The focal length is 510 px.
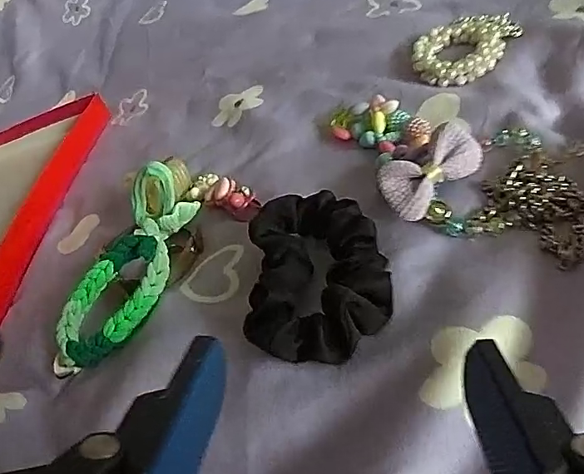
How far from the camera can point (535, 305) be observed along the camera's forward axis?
0.546ft

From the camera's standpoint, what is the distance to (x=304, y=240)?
221 millimetres

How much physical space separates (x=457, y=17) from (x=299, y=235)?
215 millimetres

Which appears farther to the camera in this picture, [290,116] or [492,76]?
[290,116]

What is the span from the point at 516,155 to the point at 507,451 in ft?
0.573

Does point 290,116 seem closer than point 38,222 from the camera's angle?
Yes

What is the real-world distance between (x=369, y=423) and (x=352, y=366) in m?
0.027

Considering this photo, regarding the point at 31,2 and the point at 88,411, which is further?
the point at 31,2

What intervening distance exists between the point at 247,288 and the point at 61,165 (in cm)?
23.9

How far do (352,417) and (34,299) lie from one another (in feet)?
0.747

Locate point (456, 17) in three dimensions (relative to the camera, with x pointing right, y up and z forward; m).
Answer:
(0.114, 0.156, 0.325)

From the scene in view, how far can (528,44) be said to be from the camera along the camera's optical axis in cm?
27.1

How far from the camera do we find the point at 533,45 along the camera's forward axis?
0.269 meters

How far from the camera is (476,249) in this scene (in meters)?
0.199

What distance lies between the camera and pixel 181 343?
212 millimetres

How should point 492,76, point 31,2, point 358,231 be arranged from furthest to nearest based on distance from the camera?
point 31,2
point 492,76
point 358,231

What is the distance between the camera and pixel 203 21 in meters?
0.462

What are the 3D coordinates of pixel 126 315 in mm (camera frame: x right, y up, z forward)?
(-78, -37, 232)

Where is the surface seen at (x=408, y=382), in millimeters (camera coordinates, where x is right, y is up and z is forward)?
(38, -48, 161)

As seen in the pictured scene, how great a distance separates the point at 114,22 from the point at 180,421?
0.578 metres

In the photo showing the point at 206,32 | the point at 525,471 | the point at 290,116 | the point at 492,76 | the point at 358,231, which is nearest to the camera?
the point at 525,471

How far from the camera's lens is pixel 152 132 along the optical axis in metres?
0.383

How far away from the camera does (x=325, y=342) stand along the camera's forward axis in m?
0.179
